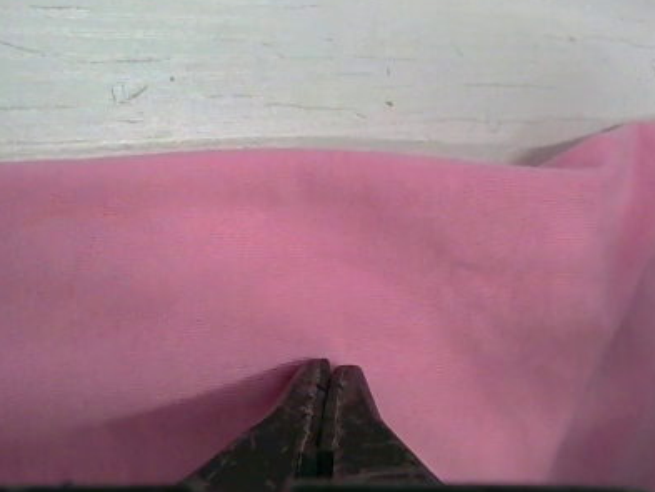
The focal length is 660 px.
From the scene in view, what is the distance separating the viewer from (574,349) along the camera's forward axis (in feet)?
0.622

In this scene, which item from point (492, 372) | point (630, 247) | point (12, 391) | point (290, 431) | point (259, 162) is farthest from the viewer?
point (630, 247)

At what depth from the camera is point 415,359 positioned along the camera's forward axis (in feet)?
0.541

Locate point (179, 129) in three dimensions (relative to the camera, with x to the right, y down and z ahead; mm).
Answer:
(-32, -25, 146)

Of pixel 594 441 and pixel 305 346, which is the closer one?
pixel 305 346

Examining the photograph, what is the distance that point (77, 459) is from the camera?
13.2 centimetres

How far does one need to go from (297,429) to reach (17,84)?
8.7cm

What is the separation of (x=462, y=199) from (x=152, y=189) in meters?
0.078

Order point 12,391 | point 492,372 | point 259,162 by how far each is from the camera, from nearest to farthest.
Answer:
1. point 12,391
2. point 259,162
3. point 492,372

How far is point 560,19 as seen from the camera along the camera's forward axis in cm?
20.2

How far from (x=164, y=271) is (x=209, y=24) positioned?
0.056 m

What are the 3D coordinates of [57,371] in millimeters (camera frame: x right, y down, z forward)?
(-54, 25, 131)

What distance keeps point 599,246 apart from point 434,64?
75mm

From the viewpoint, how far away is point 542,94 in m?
0.197

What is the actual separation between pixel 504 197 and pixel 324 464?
4.33 inches

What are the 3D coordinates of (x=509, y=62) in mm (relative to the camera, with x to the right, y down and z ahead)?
(52, -53, 191)

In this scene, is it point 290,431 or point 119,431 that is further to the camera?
point 119,431

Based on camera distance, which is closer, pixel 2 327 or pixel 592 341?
pixel 2 327

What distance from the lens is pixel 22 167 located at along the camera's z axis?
0.429ft

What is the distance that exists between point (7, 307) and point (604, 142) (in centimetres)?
17.0

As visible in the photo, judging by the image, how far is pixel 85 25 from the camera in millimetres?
138

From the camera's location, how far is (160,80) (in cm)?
14.5

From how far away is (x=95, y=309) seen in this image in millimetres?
135
